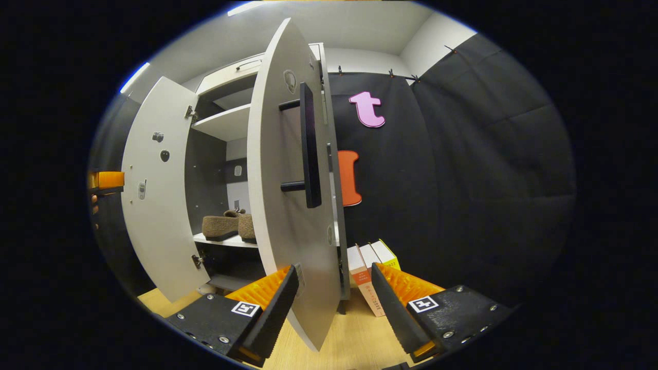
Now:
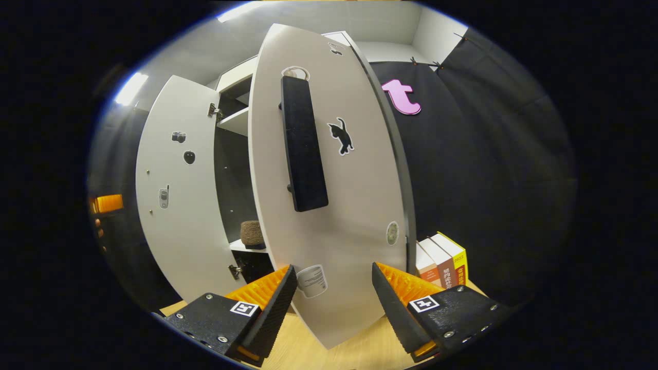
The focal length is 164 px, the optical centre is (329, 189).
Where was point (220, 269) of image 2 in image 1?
[185, 259]
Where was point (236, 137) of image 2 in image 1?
[206, 139]
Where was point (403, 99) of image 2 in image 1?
[369, 111]
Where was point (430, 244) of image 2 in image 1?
[367, 249]
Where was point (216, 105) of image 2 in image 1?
[193, 108]
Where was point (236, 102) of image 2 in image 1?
[212, 105]
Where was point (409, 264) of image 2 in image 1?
[342, 266]
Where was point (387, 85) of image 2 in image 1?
[357, 97]
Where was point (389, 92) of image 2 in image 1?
[357, 104]
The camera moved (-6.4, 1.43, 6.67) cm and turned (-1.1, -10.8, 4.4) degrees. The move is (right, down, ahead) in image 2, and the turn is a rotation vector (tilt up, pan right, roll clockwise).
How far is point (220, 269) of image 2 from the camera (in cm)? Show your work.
Match in image 1: (185, 259)
Lens distortion: too large to triangulate
Estimated depth ≈ 34.4 cm
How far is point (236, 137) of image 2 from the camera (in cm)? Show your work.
Match in image 1: (206, 139)
Lens distortion: too large to triangulate
Estimated depth ≈ 54.1 cm
